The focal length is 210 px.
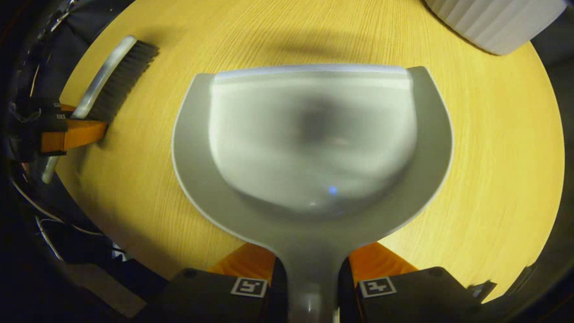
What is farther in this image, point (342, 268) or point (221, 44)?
point (221, 44)

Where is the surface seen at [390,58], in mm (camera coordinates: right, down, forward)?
(100, -113, 159)

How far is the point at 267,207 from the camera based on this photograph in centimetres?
15.8

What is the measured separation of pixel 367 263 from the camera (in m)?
0.092

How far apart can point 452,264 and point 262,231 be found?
198 millimetres

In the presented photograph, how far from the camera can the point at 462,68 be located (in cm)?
14.7

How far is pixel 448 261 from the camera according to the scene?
0.447 ft

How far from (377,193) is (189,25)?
1.002ft

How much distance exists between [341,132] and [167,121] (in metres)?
0.165

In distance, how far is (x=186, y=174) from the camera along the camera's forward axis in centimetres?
14.1

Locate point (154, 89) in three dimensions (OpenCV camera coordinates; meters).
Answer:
(-0.154, -0.085, 0.183)

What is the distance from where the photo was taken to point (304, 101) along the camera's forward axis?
16.1 centimetres

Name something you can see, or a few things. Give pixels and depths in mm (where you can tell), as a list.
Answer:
- broom [114,73]
- counter [497,160]
- dustpan [311,140]: 160 mm

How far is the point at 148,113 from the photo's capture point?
0.180m

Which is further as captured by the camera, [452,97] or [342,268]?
[452,97]

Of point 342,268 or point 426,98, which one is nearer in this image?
point 342,268

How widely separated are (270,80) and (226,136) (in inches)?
2.61

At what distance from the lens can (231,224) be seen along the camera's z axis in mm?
129
